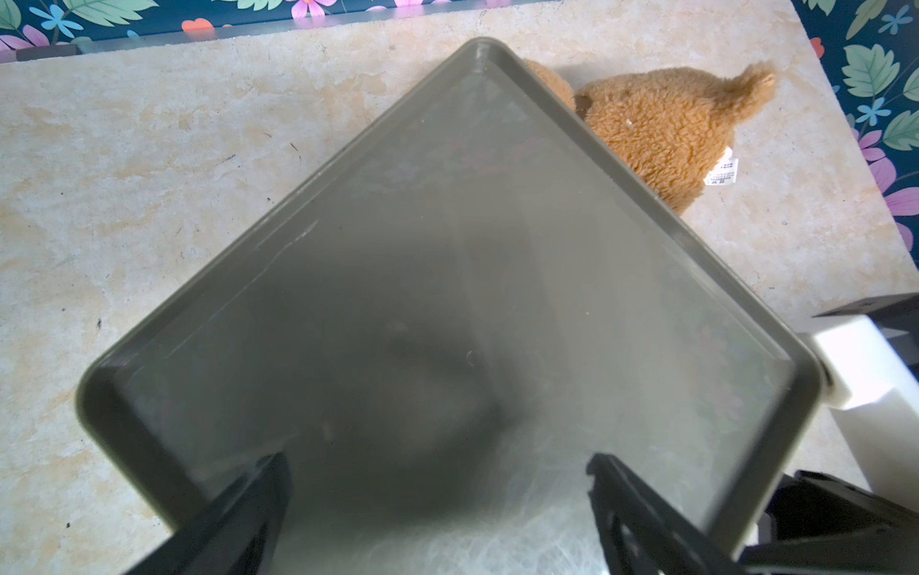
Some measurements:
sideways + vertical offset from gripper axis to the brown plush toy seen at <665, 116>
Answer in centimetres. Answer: Right 17.1 cm, then up 8.8 cm
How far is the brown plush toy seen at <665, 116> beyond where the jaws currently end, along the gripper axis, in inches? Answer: Around 8.5 in
